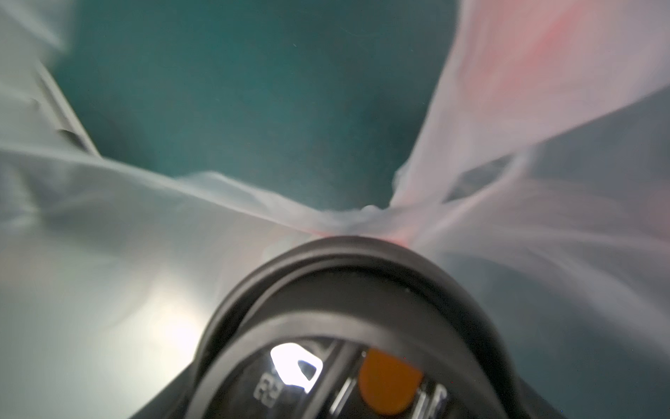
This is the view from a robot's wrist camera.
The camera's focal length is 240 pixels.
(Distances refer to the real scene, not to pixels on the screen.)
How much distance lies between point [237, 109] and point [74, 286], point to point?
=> 266 mm.
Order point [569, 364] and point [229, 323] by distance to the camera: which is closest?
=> Point [229, 323].
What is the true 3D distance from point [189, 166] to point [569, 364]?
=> 442 mm.
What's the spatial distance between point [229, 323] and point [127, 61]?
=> 386 mm.
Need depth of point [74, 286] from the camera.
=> 278 mm.
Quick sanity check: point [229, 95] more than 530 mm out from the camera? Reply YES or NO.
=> NO.
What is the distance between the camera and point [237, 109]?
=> 285 mm.
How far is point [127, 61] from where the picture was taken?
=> 306 mm.
